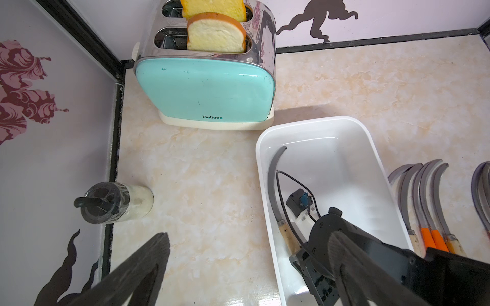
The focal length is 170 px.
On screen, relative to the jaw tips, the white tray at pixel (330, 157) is higher.
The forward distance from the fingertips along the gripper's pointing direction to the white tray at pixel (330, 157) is 11.6 in.
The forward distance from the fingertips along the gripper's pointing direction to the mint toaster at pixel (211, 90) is 9.2 in.
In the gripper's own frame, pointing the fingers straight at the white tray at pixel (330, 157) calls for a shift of 8.0 in right and 4.8 in down.
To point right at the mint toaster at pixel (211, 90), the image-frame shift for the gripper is up.
